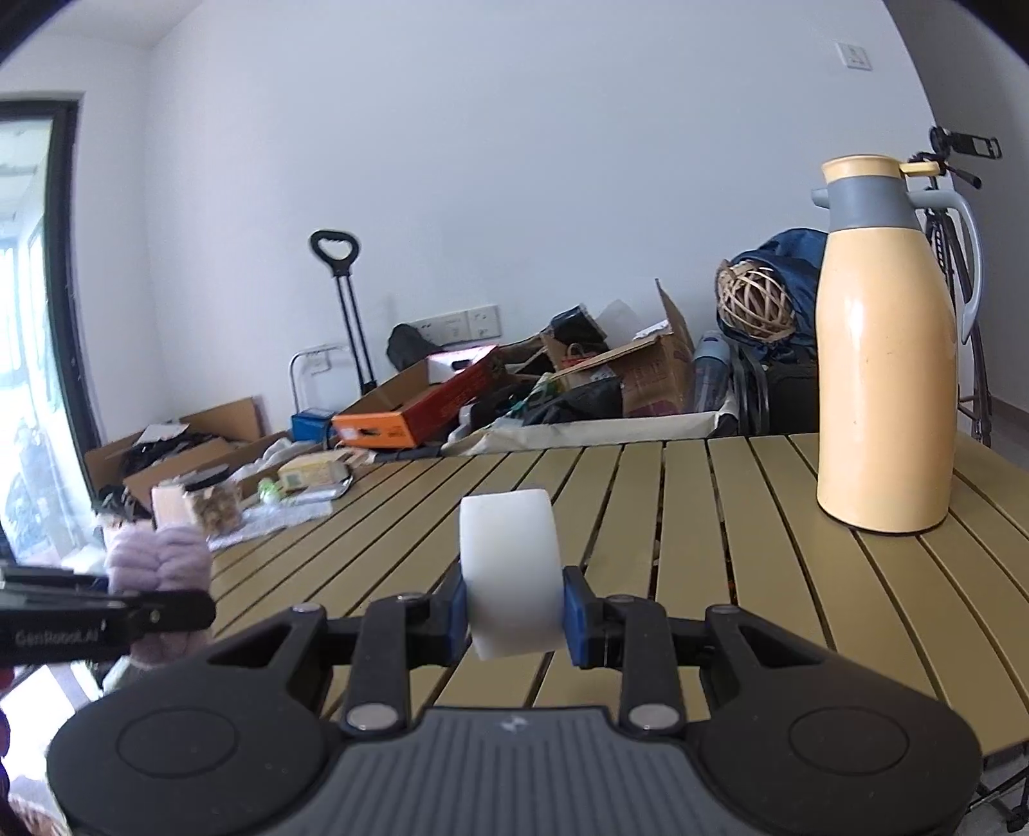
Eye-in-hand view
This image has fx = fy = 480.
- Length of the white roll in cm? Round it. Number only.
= 5
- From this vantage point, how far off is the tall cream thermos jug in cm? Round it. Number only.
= 27
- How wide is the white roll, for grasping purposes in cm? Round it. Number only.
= 3
